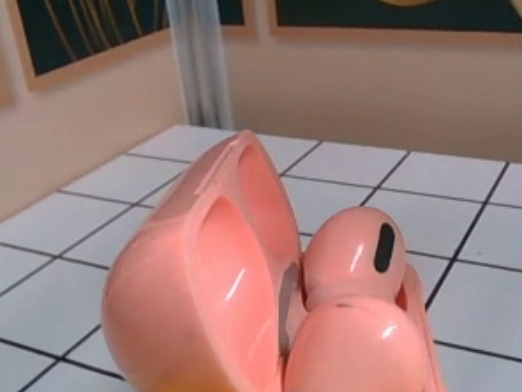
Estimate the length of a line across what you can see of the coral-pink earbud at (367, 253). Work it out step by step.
Real size ≈ 1.4 cm
Edges: (303, 261), (403, 250)
Size in the image = √((403 − 303)² + (261 − 250)²) = 101 px
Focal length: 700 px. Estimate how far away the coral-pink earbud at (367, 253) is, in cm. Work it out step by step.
Distance = focal length × real size ÷ size in the image = 700 × 1.4 ÷ 101 = 9.7 cm
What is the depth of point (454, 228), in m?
0.566
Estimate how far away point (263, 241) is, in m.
0.100
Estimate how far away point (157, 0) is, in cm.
78.9
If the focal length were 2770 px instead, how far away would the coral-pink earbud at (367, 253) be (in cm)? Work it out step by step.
Distance = focal length × real size ÷ size in the image = 2770 × 1.4 ÷ 101 = 38.4 cm
